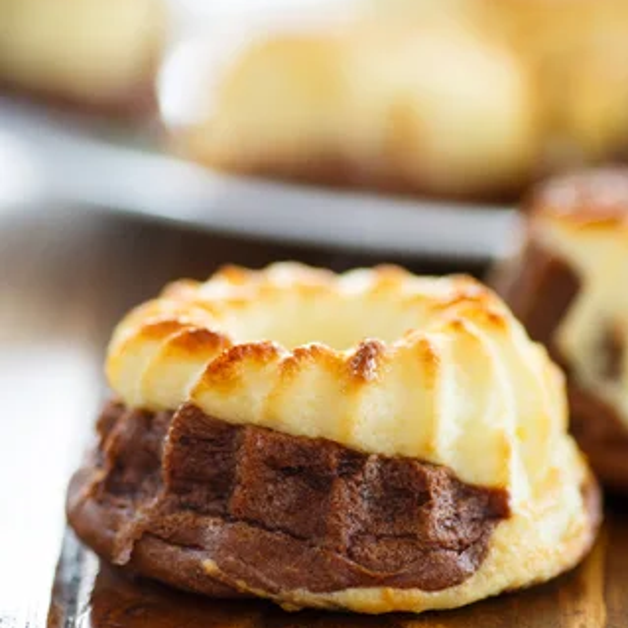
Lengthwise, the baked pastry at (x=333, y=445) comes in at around 6.8 cm.
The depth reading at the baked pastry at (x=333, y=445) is 35.9 cm.
